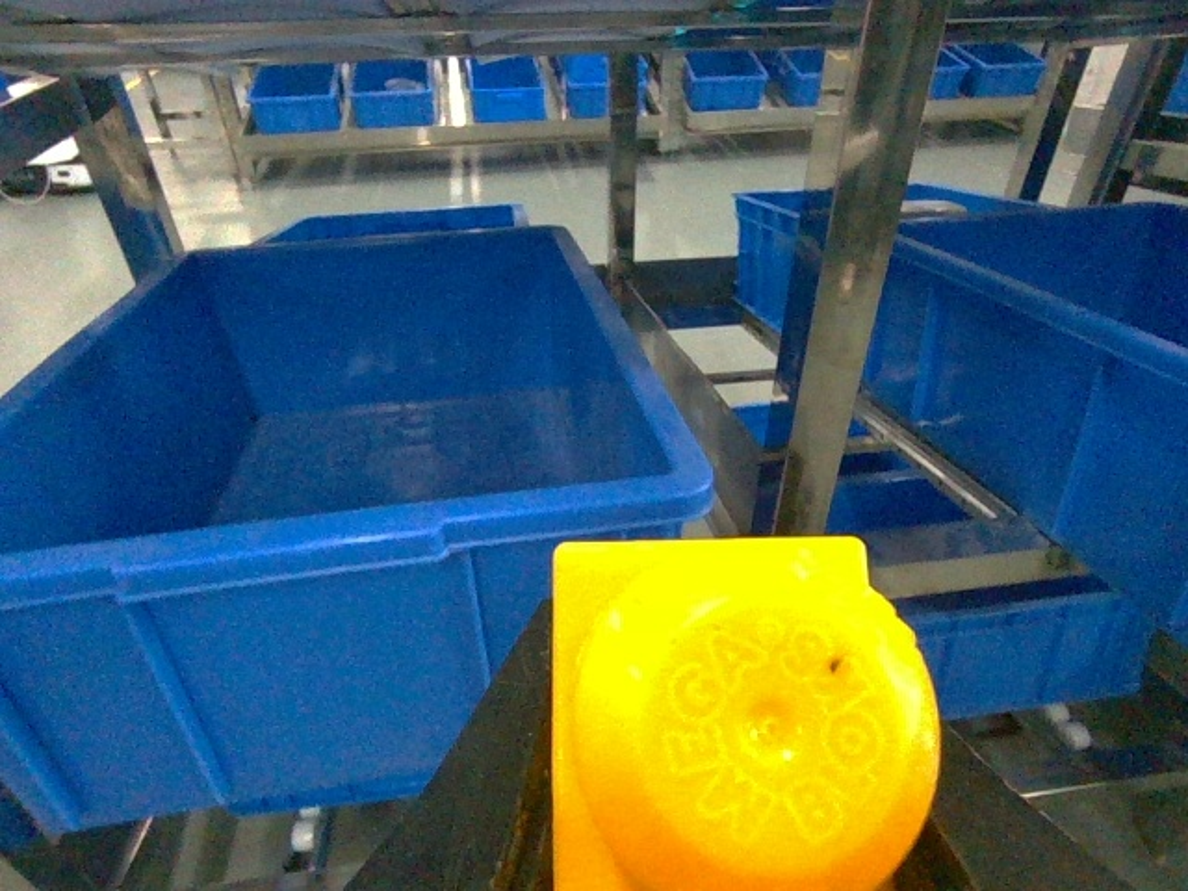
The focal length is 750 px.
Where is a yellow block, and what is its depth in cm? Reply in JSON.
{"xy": [743, 726], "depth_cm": 6.2}
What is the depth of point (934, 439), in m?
0.698
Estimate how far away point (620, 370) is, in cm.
42.9
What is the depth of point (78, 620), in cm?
29.3
